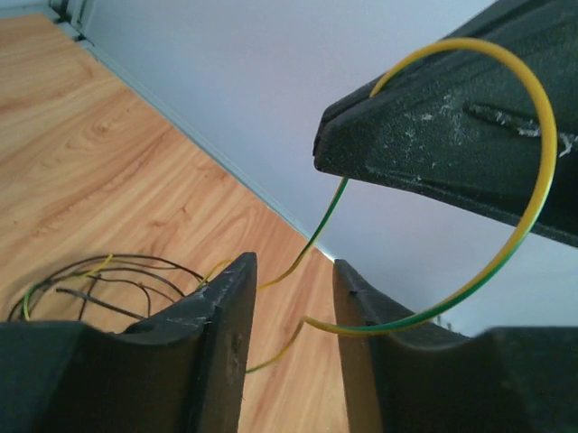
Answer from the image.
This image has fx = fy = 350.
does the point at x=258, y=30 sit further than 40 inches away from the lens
No
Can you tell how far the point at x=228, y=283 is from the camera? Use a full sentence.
Seen from the camera, the point at x=228, y=283 lies at a depth of 4.2 inches.
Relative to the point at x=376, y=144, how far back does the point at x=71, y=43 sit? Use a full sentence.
Depth-wise, the point at x=71, y=43 exceeds the point at x=376, y=144 by 13.1 inches.
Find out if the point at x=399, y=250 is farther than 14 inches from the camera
Yes
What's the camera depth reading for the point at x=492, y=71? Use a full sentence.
The point at x=492, y=71 has a depth from the camera of 2.9 inches.
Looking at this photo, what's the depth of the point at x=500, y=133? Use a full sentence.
The depth of the point at x=500, y=133 is 3.2 inches.
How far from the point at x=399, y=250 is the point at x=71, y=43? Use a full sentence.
A string stretched from the point at x=71, y=43 to the point at x=399, y=250 would measure 20.9 inches.
